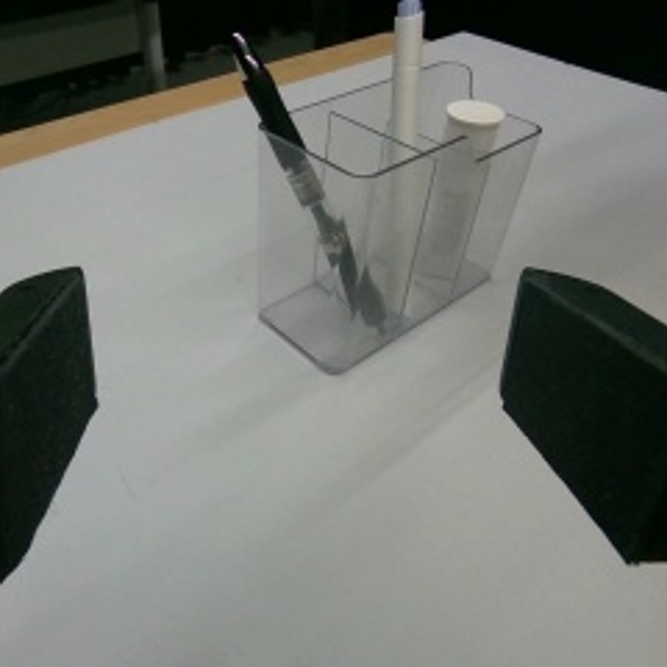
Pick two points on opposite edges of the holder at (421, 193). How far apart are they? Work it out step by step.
True size: about 14.7 cm
Opposite edges: (258, 278), (515, 117)
Size in the image = sqrt((515 - 258)^2 + (278 - 117)^2) = 303 px
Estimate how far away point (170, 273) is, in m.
0.339
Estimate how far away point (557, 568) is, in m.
0.211
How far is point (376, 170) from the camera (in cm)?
25.8
